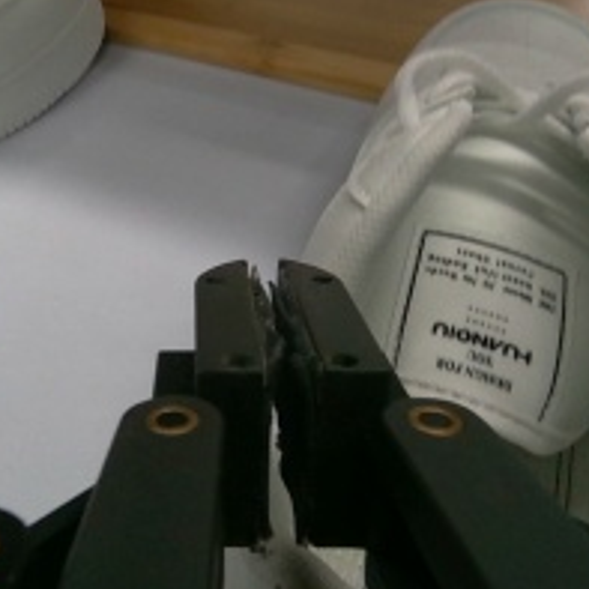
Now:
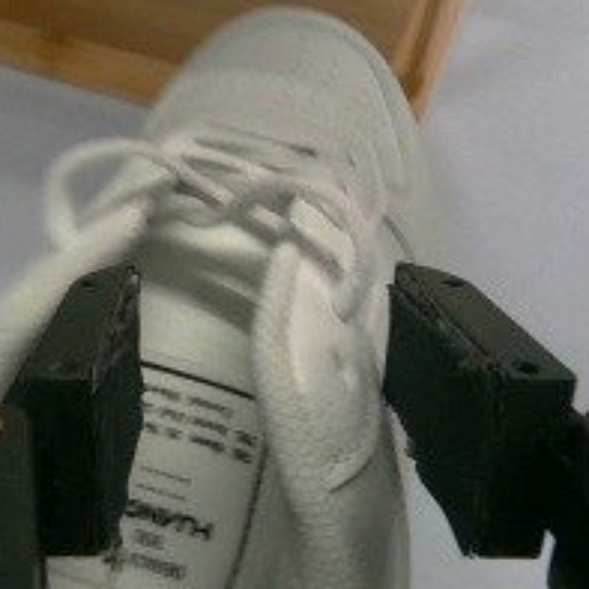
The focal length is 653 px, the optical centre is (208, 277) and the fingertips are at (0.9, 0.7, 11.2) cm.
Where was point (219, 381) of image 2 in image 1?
[518, 250]
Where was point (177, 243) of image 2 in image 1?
[467, 155]
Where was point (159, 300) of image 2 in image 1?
[460, 194]
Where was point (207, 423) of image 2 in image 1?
[515, 279]
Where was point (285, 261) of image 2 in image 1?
out of view
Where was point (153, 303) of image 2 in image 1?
[455, 196]
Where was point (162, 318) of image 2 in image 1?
[465, 205]
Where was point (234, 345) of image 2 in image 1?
[524, 226]
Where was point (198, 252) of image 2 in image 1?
[482, 162]
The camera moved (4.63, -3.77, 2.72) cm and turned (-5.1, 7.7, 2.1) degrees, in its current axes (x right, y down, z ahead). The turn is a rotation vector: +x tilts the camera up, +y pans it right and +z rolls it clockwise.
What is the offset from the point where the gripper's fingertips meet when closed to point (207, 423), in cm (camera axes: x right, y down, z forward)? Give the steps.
Match in image 1: (515, 279)
Lens distortion: small
Corrected for the turn = (515, 279) rotated by (5.1, -7.7, -2.1) degrees = (414, 213)
Disparity in y = 213 - 423 = -210 px
Pixels from centre = 213 - 277 = -64 px
Depth = (focal length * move down - pixels from centre * move ahead) / disparity = (653 * (-3.77) - (-64) * 2.72) / (-210) = (-2461.81 - (-174.08)) / (-210) = -2287.73 / (-210) = 10.9 cm
Right of the camera = (x - centre x) * depth / focal length = (207 - 208) * 10.9 / 653 = 0.0 cm
Down from the camera = (y - centre y) * depth / focal length = (423 - 277) * 10.9 / 653 = 2.4 cm
From the fingertips = (right, down, depth) - fingertips = (0.0, 2.4, 10.9) - (0.9, 0.7, 11.2) = (-0.9, 1.7, -0.3) cm
Between the fingers? maybe
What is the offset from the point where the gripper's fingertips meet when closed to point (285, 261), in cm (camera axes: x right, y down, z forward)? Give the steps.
Match in image 1: out of view, so can't triangulate
Depth ≈ 11.0 cm
Right of the camera = (x - centre x) * depth / focal length = (285 - 208) * 11.0 / 653 = 1.3 cm
Down from the camera = (y - centre y) * depth / focal length = (261 - 277) * 11.0 / 653 = -0.3 cm
From the fingertips = (right, down, depth) - fingertips = (1.3, -0.3, 11.0) - (0.9, 0.7, 11.2) = (0.4, -1.0, -0.2) cm
Between the fingers? yes
